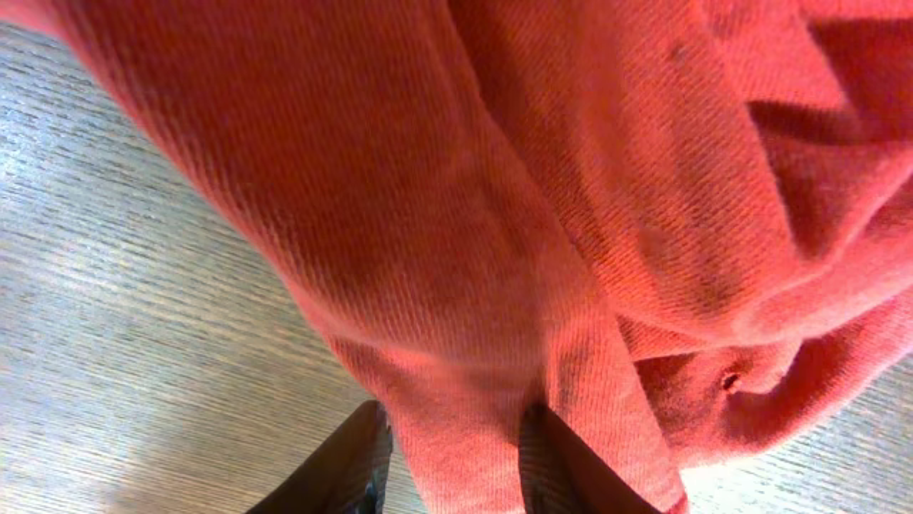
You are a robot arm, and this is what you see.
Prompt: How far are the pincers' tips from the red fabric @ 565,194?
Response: 0.05 metres from the fingertips.

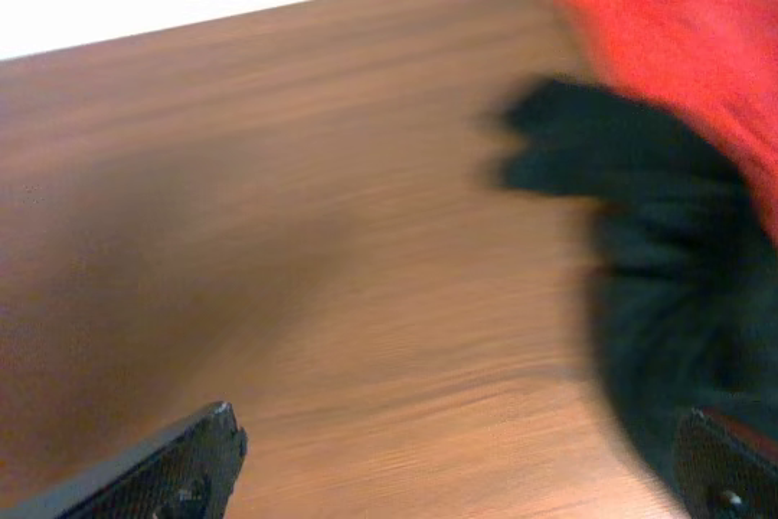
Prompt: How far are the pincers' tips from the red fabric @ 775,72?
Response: 0.45 metres from the fingertips.

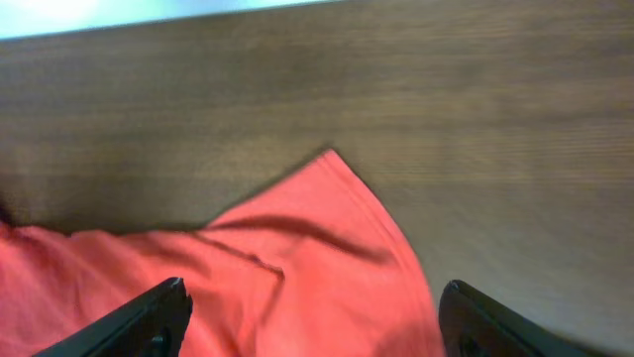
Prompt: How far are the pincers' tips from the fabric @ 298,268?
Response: 0.15 metres from the fingertips.

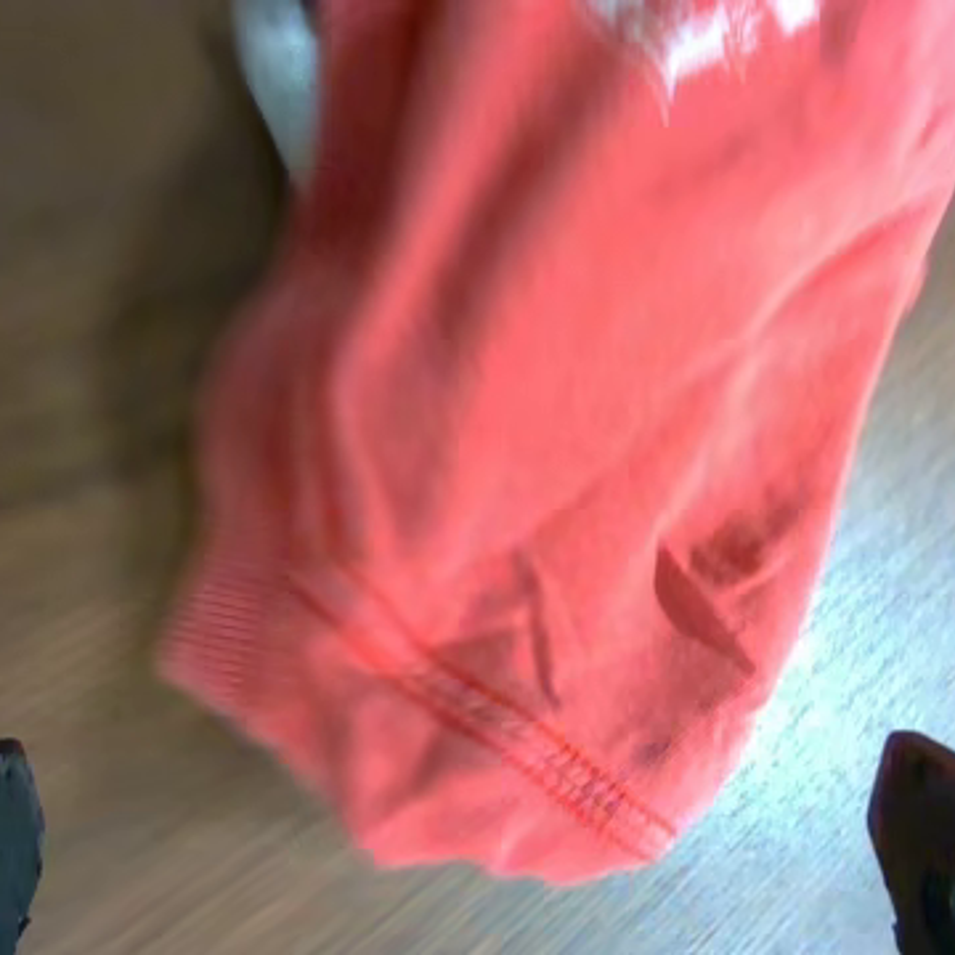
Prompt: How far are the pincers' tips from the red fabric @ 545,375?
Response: 0.08 metres from the fingertips.

